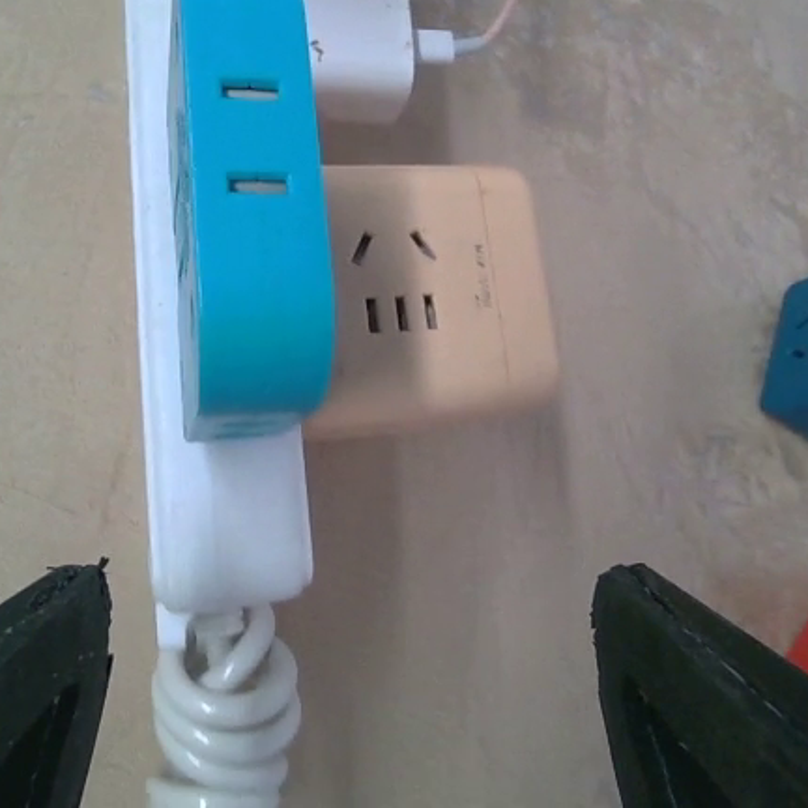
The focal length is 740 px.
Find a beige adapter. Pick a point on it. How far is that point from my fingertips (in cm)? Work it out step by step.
Where the fingertips would meet: pixel (351, 610), depth ≈ 9.6 cm
Beige adapter: pixel (440, 279), depth ≈ 15.6 cm
Forward = object depth - fingertip depth = 15.6 - 9.6 = 6.0 cm
Right of the fingertips ≈ 1.9 cm
Down from the fingertips ≈ -4.9 cm
Total distance = √(forward² + right² + down²) = √(6.0² + 1.9² + (-4.9)²) = 8.0 cm
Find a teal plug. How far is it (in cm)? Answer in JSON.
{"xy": [247, 191], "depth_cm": 8.8}
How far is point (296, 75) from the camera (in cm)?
9.3
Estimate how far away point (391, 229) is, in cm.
15.6
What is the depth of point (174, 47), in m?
0.100
